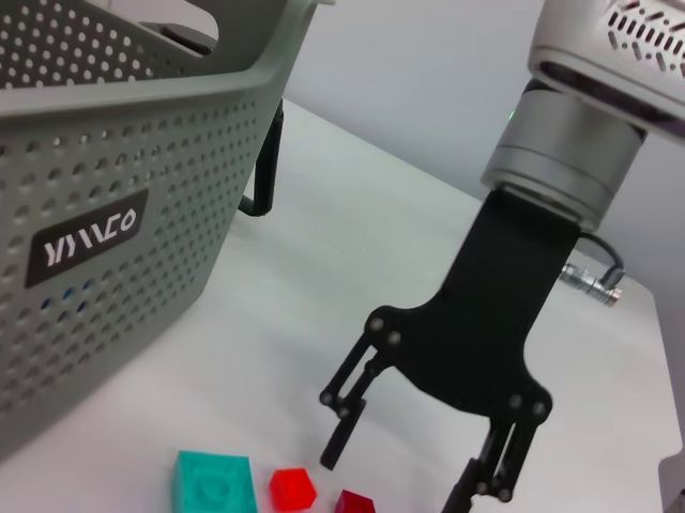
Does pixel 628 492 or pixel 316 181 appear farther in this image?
pixel 316 181

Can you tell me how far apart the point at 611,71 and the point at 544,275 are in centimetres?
8.4

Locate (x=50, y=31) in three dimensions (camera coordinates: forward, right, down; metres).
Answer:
(0.407, -0.176, -0.143)

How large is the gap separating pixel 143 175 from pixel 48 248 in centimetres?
4.5

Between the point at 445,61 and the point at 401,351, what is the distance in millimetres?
659

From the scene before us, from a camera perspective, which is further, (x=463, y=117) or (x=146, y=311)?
(x=463, y=117)

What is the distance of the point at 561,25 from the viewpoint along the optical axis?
8.98 inches

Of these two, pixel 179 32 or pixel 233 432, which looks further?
pixel 179 32

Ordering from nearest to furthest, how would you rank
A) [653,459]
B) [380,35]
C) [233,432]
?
[233,432], [653,459], [380,35]

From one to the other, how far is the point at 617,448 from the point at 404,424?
173 millimetres

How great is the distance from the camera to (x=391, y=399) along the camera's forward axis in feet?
1.280

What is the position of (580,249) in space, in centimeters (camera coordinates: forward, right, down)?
(87.1, 32.4, -1.6)

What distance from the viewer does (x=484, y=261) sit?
0.271 m

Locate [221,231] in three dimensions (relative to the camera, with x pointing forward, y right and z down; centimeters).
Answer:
(35.5, -6.3, -1.6)

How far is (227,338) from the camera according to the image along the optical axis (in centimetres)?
37.8

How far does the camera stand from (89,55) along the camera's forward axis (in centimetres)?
40.6

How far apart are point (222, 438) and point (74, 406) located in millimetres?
67

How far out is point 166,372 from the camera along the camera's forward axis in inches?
13.11

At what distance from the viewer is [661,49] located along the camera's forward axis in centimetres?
21.7

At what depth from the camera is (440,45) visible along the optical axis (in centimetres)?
84.8

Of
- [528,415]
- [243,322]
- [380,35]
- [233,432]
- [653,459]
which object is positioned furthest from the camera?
[380,35]

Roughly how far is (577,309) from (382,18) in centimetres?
45.7

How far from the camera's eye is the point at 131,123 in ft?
0.683
